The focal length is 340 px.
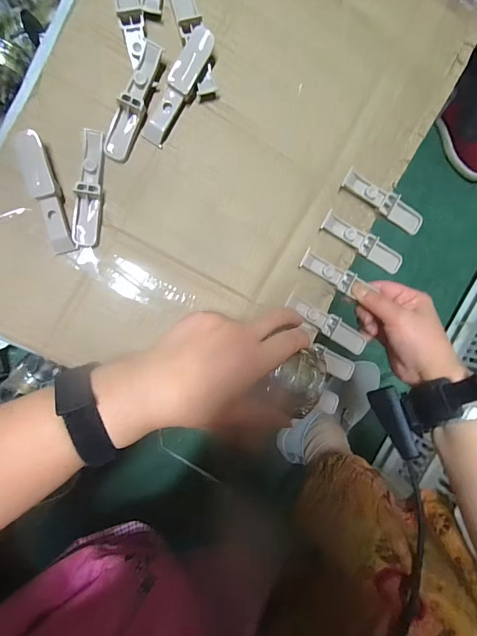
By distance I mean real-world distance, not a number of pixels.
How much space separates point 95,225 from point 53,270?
2.22 inches

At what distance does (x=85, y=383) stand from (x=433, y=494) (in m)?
0.336

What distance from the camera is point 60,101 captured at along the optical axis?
0.303 meters

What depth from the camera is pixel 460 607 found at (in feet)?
0.848

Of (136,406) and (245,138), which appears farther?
(245,138)

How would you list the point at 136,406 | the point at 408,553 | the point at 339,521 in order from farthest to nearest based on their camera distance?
the point at 339,521 → the point at 408,553 → the point at 136,406

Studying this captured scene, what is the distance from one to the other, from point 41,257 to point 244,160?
20.7cm

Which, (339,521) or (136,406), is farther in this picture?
(339,521)

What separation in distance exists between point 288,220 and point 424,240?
481 millimetres

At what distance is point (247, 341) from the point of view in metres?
0.247

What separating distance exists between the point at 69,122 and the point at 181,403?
0.889ft

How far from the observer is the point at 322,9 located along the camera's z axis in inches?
12.11

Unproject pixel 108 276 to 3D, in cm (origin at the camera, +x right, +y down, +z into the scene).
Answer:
(-12.2, -3.8, 31.6)

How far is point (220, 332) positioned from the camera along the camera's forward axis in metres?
0.250

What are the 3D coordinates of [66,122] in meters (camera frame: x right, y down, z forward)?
(-0.156, -0.176, 0.305)

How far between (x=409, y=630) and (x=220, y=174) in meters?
0.404

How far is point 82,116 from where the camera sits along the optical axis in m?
0.307

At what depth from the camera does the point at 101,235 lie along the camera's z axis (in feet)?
1.020

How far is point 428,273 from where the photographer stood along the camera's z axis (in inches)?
27.04

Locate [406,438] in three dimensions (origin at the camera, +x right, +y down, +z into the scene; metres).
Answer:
(0.162, 0.116, 0.326)

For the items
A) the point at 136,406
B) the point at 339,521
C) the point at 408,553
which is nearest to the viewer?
the point at 136,406

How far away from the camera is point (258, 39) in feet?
1.008
